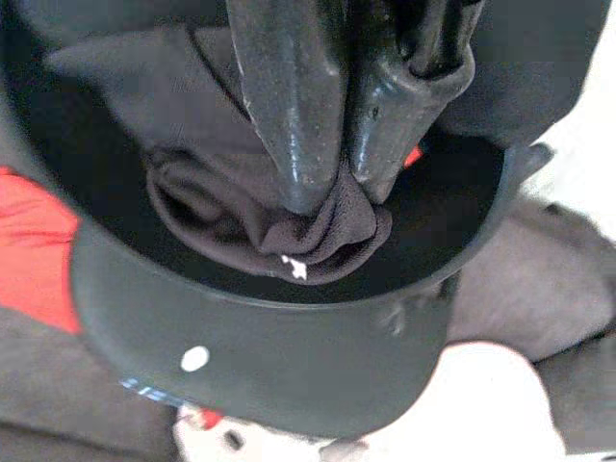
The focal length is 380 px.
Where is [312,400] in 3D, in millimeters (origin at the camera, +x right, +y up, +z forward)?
(4, -169, 389)

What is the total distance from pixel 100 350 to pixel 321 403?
22.1 cm

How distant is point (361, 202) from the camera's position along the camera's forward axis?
79mm

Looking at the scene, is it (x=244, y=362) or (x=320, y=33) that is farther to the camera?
(x=244, y=362)

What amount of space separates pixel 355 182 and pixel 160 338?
1.134ft

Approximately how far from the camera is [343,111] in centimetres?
6.4

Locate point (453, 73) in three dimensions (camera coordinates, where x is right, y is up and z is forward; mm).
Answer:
(22, 25, 59)

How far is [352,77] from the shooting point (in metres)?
0.061

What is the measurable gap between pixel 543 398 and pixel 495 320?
172 millimetres

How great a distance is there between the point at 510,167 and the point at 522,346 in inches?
26.39

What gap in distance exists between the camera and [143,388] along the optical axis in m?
0.364

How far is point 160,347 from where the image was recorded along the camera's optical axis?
366 millimetres

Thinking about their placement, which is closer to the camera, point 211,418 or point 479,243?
point 479,243

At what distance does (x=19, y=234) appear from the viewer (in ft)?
1.942

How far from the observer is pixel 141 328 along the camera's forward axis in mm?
365

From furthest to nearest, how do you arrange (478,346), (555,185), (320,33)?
(555,185), (478,346), (320,33)

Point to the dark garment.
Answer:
[241,226]

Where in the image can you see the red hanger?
(415,154)

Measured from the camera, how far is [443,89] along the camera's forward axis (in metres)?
0.059
